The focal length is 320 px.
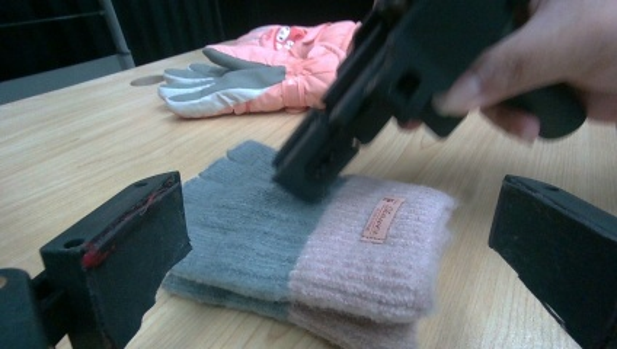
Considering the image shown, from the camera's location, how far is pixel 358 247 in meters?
0.124

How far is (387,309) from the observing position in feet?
0.345

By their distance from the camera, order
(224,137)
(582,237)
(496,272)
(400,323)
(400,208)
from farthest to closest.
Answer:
(224,137) > (496,272) > (400,208) > (400,323) > (582,237)

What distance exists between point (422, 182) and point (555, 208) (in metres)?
0.149

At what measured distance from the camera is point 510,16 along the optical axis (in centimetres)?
10.9

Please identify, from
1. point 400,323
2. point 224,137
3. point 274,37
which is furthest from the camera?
point 274,37

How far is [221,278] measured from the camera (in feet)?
0.443

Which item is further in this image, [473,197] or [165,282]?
[473,197]

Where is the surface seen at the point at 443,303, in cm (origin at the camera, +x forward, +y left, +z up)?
(14.6, -6.2, -6.0)

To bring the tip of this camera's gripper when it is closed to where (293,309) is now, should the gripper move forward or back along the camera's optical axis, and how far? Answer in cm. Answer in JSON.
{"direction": "forward", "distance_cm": 1.9}

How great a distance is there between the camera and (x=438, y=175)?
8.91 inches

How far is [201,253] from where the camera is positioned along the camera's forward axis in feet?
0.460

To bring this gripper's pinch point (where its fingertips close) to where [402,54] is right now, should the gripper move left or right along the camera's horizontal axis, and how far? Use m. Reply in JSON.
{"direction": "right", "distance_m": 0.022}

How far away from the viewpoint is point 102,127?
32.4 centimetres

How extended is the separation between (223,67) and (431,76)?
293 millimetres

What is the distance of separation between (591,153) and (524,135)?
0.145 meters

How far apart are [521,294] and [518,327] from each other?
1.9 cm

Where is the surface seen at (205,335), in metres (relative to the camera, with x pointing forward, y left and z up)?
(0.137, 0.045, -0.070)

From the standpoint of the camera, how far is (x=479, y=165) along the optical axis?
234mm

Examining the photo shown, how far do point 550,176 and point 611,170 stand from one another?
0.044m

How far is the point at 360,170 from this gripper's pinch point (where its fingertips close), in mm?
125

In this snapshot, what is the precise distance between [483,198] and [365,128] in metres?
0.121

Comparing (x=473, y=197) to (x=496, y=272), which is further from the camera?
(x=473, y=197)

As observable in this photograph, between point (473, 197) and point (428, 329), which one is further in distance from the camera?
point (473, 197)

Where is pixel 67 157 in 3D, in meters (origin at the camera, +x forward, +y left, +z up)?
(0.273, 0.210, 0.015)

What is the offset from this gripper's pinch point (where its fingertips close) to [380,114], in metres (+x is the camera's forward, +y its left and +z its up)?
(0.013, -0.019, 0.032)

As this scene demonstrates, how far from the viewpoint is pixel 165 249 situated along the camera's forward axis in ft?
0.250
